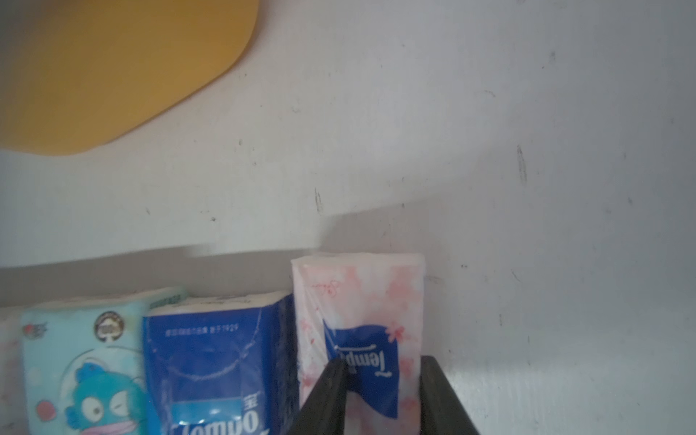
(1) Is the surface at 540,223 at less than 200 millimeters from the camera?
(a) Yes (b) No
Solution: a
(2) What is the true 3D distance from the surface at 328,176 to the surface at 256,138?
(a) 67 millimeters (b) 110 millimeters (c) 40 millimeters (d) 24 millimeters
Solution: c
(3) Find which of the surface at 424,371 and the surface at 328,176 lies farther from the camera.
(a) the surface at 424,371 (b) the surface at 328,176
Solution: b
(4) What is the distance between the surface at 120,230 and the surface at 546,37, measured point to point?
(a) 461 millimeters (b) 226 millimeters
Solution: b
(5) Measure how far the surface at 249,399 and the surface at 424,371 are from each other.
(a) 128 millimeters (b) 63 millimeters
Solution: b
